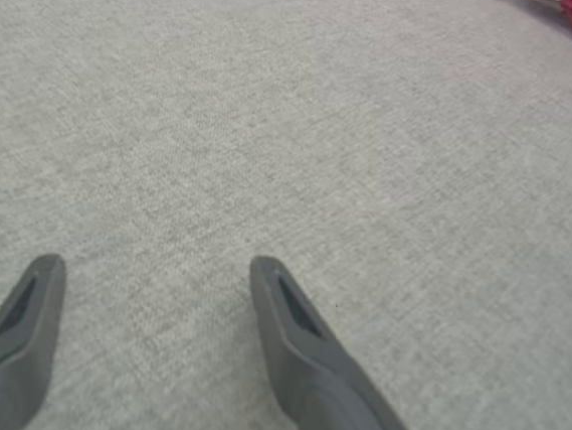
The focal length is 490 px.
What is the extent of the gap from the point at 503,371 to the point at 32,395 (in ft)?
0.334

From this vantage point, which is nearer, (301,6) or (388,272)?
(388,272)

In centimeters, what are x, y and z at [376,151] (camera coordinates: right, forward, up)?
(2.7, 16.2, 1.9)

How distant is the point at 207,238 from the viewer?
0.115 metres

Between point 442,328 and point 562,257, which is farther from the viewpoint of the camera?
point 562,257

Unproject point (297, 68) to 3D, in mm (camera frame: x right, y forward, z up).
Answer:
(3, 183, 52)

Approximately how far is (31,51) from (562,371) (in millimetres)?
169

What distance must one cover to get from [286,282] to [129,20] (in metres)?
0.129

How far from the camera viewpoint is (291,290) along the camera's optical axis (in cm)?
9.3

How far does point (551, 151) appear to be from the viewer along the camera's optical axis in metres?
0.198

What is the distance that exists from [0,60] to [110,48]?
36 mm

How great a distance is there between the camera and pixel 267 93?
0.165m

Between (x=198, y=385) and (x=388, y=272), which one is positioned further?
(x=388, y=272)

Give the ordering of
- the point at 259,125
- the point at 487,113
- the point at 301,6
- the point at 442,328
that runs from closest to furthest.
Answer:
1. the point at 442,328
2. the point at 259,125
3. the point at 487,113
4. the point at 301,6

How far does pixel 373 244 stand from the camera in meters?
0.133

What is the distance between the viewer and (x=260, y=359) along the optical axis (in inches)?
3.92

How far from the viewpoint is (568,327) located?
139 millimetres

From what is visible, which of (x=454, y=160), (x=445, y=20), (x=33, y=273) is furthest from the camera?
(x=445, y=20)

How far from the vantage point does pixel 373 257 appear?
0.130 metres

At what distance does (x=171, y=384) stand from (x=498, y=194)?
12.1cm

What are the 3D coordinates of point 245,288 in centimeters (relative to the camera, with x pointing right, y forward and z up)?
(-0.9, 11.0, -1.6)

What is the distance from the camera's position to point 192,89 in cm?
15.4

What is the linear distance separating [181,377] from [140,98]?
0.088 metres
